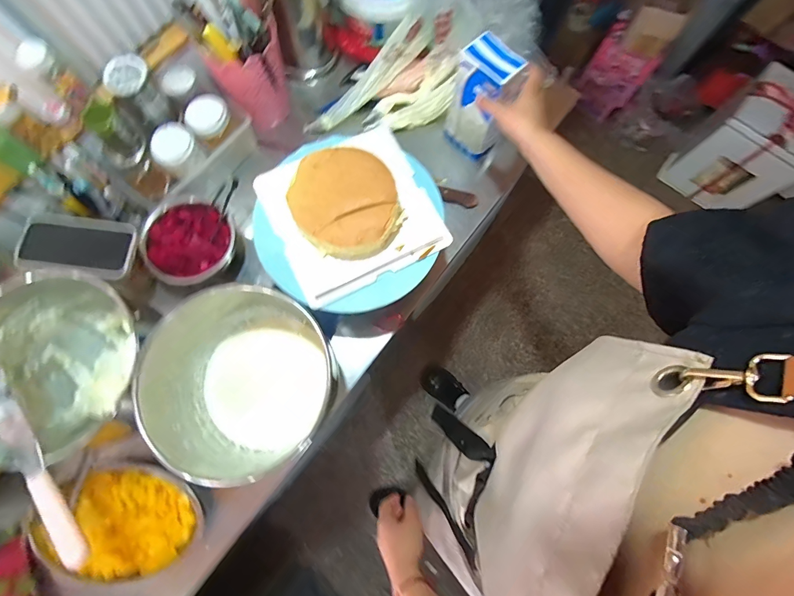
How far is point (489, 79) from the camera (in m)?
0.652
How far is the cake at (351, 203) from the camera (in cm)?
54.3
